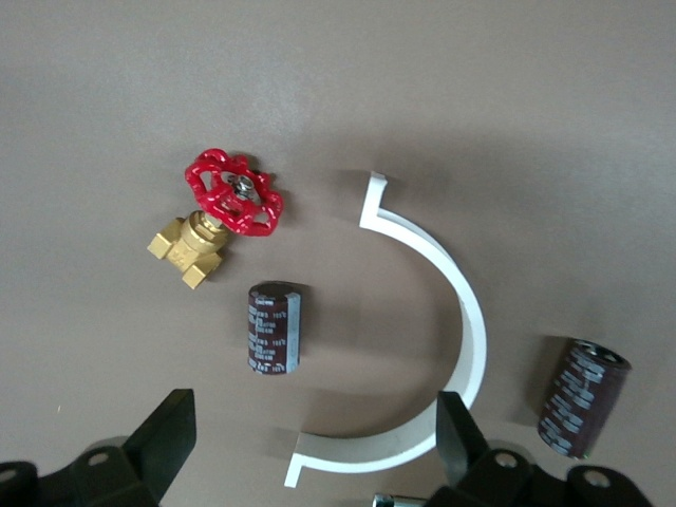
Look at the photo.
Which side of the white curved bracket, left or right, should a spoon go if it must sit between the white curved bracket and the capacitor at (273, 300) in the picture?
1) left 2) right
1) left
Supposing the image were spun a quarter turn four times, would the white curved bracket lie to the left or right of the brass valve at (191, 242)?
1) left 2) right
2) right
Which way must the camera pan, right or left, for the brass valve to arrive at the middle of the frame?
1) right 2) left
2) left
